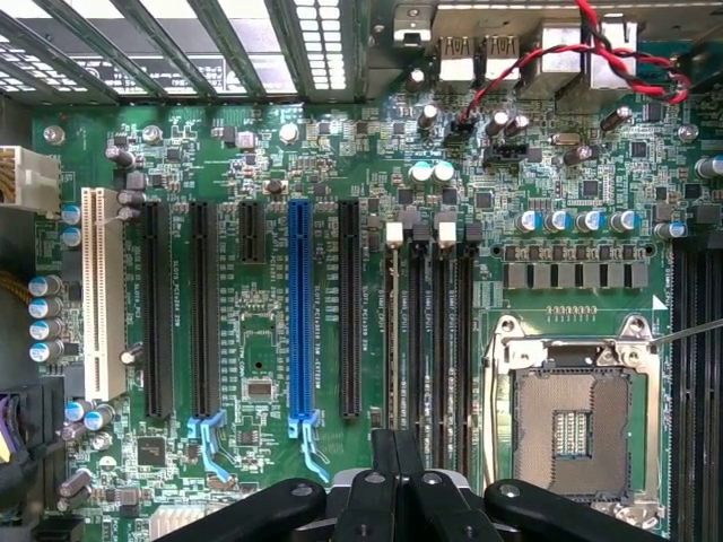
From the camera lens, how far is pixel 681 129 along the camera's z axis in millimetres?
190

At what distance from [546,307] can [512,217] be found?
0.138 ft

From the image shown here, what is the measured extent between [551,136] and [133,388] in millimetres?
213

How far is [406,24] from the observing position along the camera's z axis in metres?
0.16

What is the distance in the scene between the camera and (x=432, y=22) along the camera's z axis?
0.16 meters

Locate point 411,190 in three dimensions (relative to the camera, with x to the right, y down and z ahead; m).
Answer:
(0.022, -0.037, 0.192)

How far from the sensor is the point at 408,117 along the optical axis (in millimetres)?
191

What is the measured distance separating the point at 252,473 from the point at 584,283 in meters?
0.17

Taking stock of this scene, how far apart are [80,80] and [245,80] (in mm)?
63

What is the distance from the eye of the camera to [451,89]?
185mm

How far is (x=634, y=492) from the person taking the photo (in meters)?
0.19

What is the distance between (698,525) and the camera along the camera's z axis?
193mm

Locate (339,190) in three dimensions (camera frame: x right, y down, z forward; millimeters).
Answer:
(-9, -37, 192)

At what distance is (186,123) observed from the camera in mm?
191

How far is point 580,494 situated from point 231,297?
17.5cm

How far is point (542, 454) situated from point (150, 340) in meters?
0.17

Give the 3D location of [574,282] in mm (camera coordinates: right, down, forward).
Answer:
(91, 3, 188)

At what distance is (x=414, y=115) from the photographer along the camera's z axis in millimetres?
191
